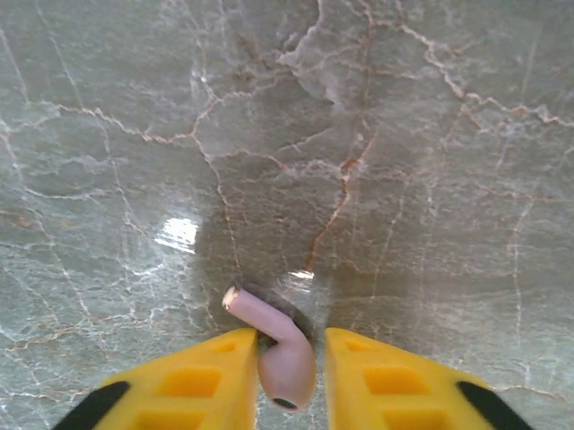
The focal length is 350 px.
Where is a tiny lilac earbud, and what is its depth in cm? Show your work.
Location: (288, 367)
Edge pixels: (252, 295), (305, 405)
Size in pixels = √((305 - 252)² + (405 - 295)²) = 122 px
Actual size ≈ 3.2 cm
Depth = focal length × actual size / size in pixels = 350 × 3.2 / 122 = 9.2 cm
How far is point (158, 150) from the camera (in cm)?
7.3
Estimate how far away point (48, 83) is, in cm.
6.8
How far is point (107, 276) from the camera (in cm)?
8.8
